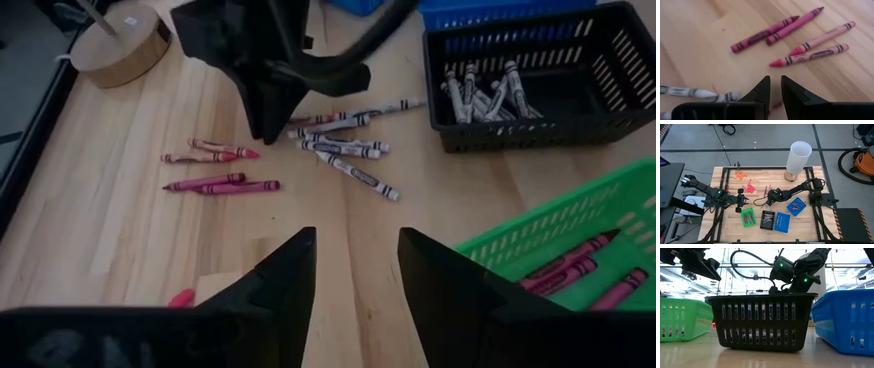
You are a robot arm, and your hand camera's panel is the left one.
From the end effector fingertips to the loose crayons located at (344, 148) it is 205 mm.
